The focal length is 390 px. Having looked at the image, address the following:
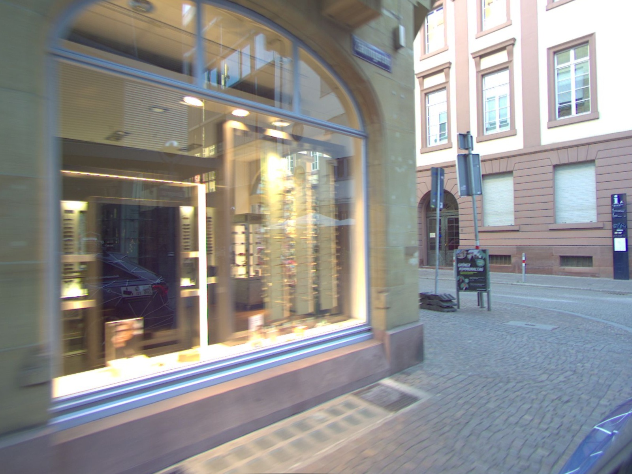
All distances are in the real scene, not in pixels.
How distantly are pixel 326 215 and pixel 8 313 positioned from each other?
19.4ft

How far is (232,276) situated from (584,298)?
9.69 metres

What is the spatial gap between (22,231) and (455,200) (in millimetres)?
22731

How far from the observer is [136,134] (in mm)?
5964

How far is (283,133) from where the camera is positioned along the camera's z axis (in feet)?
12.8

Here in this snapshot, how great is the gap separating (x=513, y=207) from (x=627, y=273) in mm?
4382

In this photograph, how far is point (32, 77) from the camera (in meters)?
2.04

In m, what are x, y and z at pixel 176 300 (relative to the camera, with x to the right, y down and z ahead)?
(-3.12, 1.36, 8.58)

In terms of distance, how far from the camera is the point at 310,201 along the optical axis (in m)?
4.11

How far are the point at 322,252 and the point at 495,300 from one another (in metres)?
6.55

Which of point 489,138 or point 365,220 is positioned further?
point 489,138

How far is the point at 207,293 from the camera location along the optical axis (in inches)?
360

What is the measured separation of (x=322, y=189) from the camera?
4542 mm

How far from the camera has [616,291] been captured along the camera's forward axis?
11703mm

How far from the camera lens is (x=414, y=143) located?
4748 mm

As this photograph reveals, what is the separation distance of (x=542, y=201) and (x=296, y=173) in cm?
1461

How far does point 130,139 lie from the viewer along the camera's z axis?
6242mm

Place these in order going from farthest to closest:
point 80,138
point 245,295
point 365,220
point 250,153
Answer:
point 250,153 > point 245,295 > point 80,138 > point 365,220

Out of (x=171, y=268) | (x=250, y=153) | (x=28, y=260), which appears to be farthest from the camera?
(x=250, y=153)

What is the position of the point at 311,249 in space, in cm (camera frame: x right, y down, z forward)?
(-5, 12, 411)

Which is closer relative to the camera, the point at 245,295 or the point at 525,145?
the point at 245,295

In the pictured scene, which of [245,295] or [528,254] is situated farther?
[528,254]

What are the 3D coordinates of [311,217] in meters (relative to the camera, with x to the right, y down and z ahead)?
(-0.06, -0.20, 4.27)
